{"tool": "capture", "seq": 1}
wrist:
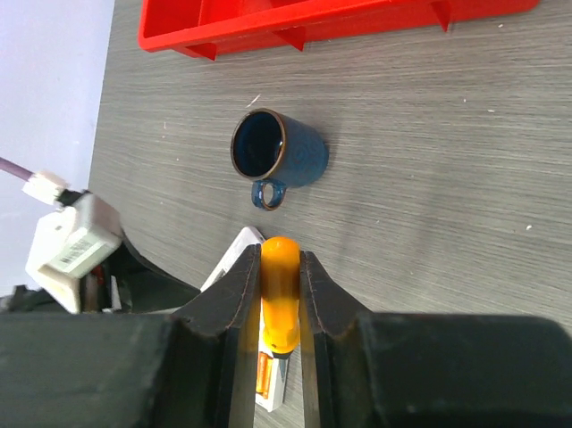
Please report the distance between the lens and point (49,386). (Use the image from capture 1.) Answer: 2.9 cm
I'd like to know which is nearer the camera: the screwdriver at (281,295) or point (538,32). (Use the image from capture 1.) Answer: the screwdriver at (281,295)
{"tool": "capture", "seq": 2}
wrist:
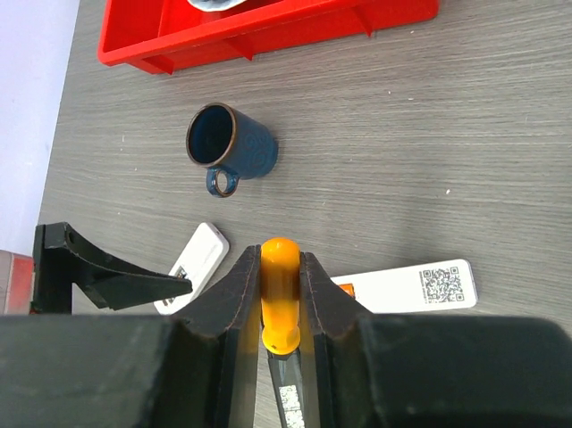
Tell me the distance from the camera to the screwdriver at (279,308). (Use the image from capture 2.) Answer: 13.8 cm
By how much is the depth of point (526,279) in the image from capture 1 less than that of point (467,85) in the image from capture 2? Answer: 4.2 cm
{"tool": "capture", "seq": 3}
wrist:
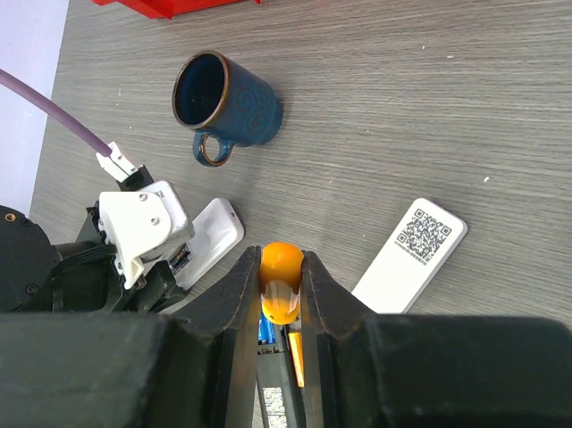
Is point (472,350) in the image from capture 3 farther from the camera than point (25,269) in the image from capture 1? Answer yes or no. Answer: no
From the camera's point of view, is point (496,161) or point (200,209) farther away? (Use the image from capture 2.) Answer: point (200,209)
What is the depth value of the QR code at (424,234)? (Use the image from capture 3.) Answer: 22.2 cm
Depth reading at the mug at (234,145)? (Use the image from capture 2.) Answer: 31.6 cm
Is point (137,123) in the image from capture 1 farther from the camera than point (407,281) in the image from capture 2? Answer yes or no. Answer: yes
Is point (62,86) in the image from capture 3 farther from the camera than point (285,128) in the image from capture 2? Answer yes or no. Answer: yes
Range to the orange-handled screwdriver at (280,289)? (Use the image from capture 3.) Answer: 12.8 cm
